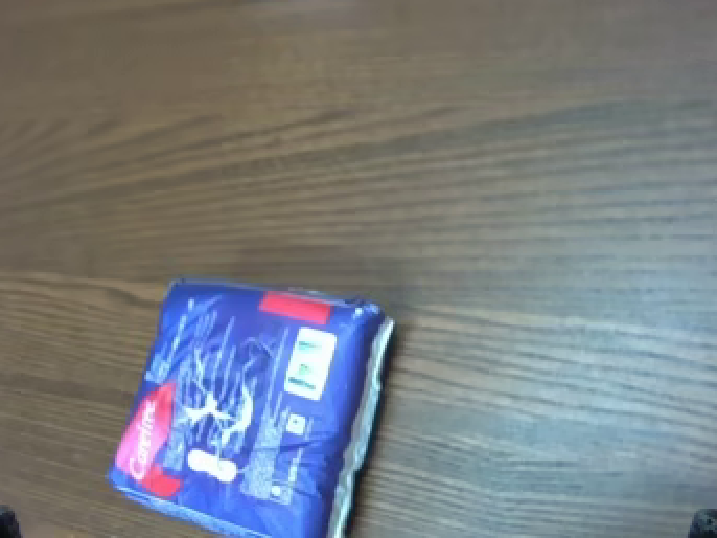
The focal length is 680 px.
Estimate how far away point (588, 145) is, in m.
0.366
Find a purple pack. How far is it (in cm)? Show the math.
Position in the image: (251, 423)
Opposite edges: (217, 532), (294, 292)
Size in pixels = √((294 - 217)² + (532 - 292)²) = 252 px
Real size ≈ 12.4 cm
Distance = focal length · real size / size in pixels = 680 · 12.4 / 252 = 33.5 cm
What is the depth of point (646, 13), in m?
0.369
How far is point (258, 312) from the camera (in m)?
0.350
